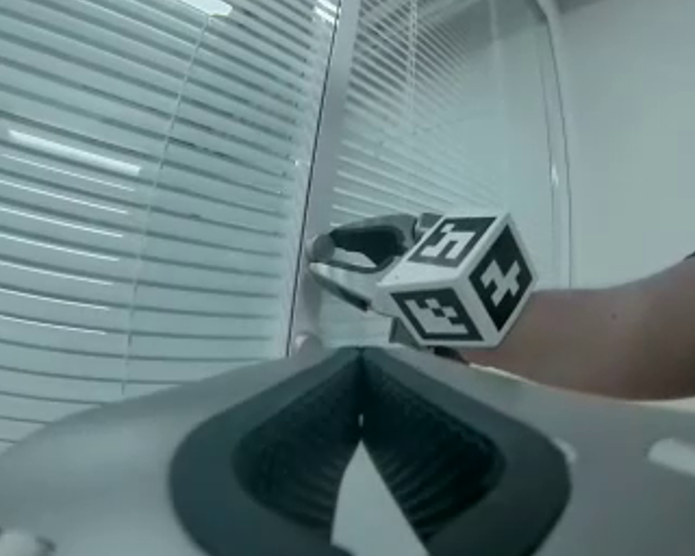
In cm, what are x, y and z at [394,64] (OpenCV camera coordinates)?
(7.2, -32.9, 43.1)

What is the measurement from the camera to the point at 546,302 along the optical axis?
0.749 feet

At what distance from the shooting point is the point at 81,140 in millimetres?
228

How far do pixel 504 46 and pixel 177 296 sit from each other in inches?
36.00

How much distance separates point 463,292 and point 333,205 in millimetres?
240

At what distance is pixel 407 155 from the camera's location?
0.464 metres

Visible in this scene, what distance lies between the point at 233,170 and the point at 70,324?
0.700 ft

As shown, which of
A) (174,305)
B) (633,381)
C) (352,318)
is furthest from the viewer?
(352,318)

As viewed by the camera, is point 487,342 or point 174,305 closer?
point 487,342

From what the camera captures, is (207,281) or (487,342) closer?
(487,342)

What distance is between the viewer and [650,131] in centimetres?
76.5

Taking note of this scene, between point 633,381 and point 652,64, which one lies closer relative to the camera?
point 633,381

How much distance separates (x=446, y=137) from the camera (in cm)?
52.0

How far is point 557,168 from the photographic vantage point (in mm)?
846

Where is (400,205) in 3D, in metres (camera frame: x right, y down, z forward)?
(0.078, -0.104, 0.464)

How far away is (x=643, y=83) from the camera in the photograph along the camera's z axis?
0.747 meters

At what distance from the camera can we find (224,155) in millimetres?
314

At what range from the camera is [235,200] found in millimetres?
329

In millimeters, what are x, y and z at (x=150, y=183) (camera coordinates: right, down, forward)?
(-186, -80, 274)

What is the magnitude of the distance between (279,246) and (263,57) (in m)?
0.222

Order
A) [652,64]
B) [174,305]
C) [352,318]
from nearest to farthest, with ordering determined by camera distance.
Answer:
[174,305] → [352,318] → [652,64]

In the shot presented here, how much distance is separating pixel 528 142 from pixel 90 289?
0.935 metres

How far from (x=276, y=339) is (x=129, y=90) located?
0.300 meters
